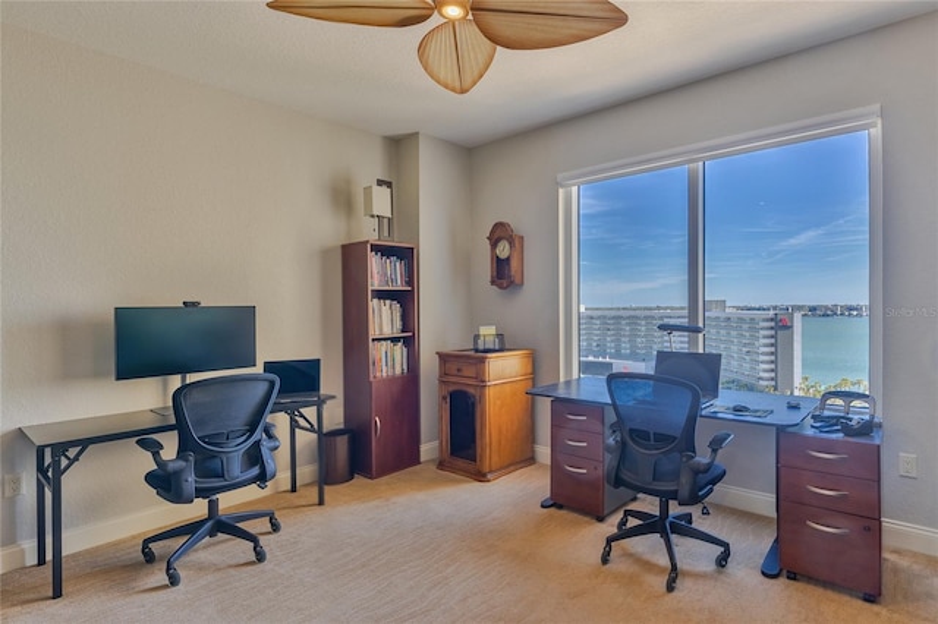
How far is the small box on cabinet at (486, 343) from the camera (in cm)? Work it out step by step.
Edges: (472, 343), (504, 342)
Physical size ≈ 26.1 cm
Apparent size = √((504 − 472)² + (343 − 342)²) = 32 px
Focal length ≈ 500 px
Distance from the camera = focal length × physical size ÷ apparent size = 500 × 26.1 ÷ 32 = 407.8 cm
